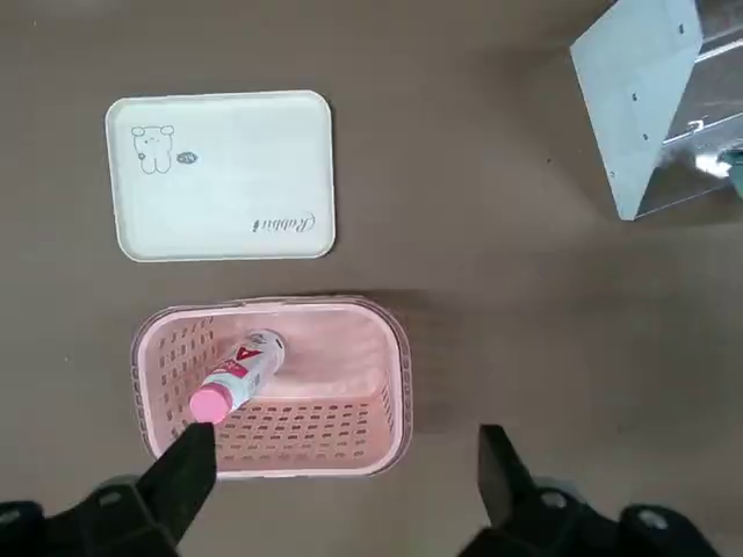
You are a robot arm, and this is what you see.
Whether the basket at pixel (388, 348) is to the gripper's right. Write 1 for yes and 0 for no.
=> 1
How far must the end effector move forward until its tips are level with the basket at pixel (388, 348)? (in cm) Leave out the unit.
=> 31.9
